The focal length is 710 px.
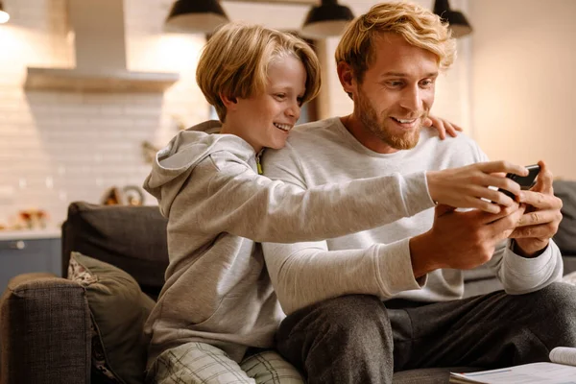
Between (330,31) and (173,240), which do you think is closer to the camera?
(173,240)

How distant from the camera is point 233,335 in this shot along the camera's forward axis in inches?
64.2

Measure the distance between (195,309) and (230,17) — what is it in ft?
15.3

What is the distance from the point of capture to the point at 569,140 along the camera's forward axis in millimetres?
5680

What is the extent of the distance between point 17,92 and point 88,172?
0.78 m

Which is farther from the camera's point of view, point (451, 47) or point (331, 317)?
point (451, 47)

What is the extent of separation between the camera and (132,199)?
5359 millimetres

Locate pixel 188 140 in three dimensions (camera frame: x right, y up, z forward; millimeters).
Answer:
(-245, 126, 1754)

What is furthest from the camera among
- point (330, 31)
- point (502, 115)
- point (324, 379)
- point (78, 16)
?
point (502, 115)

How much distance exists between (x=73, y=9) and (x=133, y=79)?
2.17ft

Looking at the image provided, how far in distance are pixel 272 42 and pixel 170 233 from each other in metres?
0.53

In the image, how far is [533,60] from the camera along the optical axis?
19.7ft

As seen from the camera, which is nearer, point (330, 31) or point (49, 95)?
point (330, 31)

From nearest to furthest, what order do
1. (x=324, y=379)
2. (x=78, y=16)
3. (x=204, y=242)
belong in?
(x=324, y=379)
(x=204, y=242)
(x=78, y=16)

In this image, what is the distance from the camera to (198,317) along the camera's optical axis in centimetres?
165

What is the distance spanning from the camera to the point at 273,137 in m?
1.79

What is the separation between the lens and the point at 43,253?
454 centimetres

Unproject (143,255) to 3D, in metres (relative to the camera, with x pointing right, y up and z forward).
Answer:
(-0.46, -0.20, 2.27)

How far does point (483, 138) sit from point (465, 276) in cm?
454

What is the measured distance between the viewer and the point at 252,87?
1.74m

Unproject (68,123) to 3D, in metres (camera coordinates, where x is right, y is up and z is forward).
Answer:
(-1.66, 0.52, 5.40)

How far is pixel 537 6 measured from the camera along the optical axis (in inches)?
236

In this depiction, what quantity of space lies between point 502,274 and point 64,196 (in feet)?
14.1
